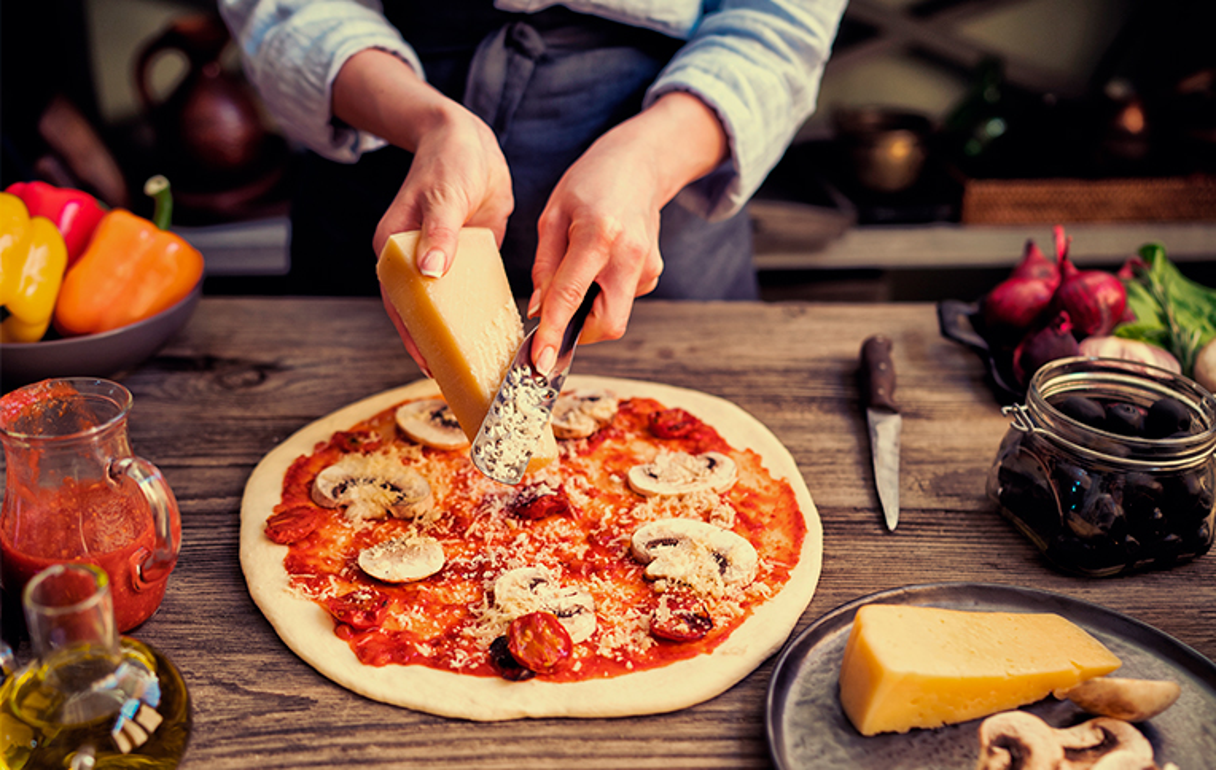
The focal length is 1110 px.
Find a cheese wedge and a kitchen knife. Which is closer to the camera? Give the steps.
Cheese wedge: at (958, 665), depth ≈ 49.4 cm
Kitchen knife: at (882, 422), depth ≈ 71.2 cm
Depths: 49.4 < 71.2
Closer: cheese wedge
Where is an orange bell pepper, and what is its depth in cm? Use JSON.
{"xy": [128, 271], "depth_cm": 72.8}
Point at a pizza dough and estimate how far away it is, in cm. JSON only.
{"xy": [537, 691], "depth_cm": 51.6}
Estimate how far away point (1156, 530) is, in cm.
57.4
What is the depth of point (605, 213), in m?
0.612
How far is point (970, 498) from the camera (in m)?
0.655
